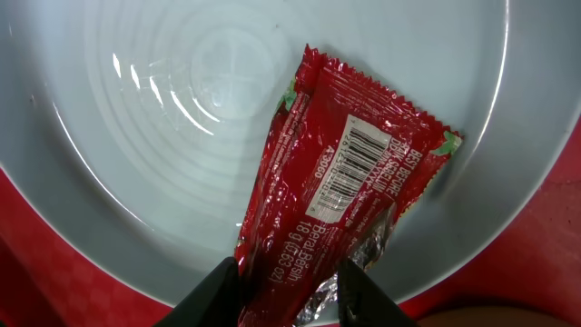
Straight-line range from the fingertips to the red sauce packet: 45 mm.
Straight-line range from the fingertips to the round pale plate at pixel (143, 82): 84 mm.
